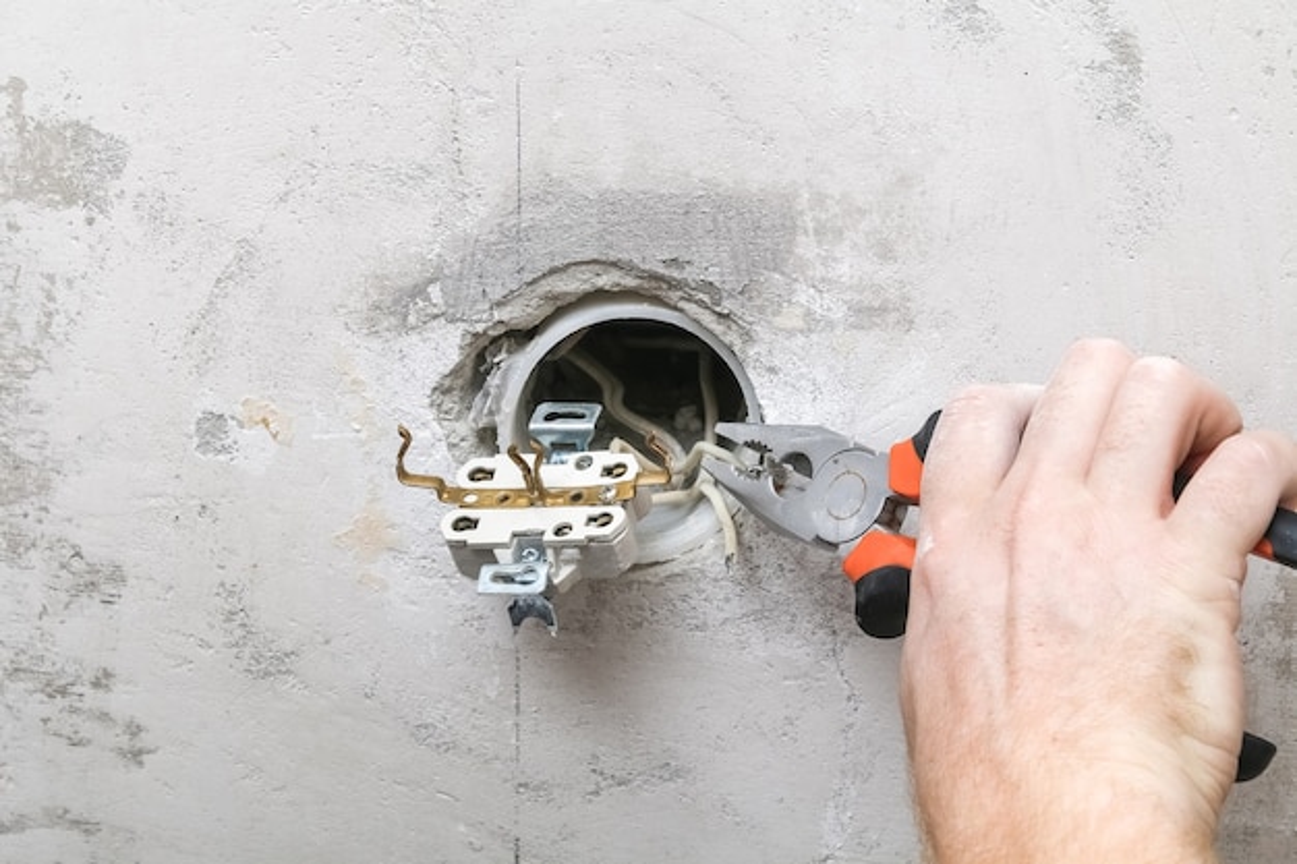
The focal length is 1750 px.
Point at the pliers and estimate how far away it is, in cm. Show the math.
Pixel: (836, 504)
Endpoints: (717, 423), (910, 568)
Apparent size = √((910 − 717)² + (568 − 423)²) = 241 px
Real size ≈ 5.8 cm
Depth = focal length × real size / apparent size = 1750 × 5.8 / 241 = 42.1 cm
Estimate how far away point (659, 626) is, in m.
0.47
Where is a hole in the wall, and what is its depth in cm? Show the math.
Pixel: (632, 394)
Endpoints: (545, 320), (717, 521)
Apparent size = √((717 − 545)² + (521 − 320)²) = 265 px
Real size ≈ 7.7 cm
Depth = focal length × real size / apparent size = 1750 × 7.7 / 265 = 50.8 cm
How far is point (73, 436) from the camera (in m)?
0.47
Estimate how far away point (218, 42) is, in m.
0.44
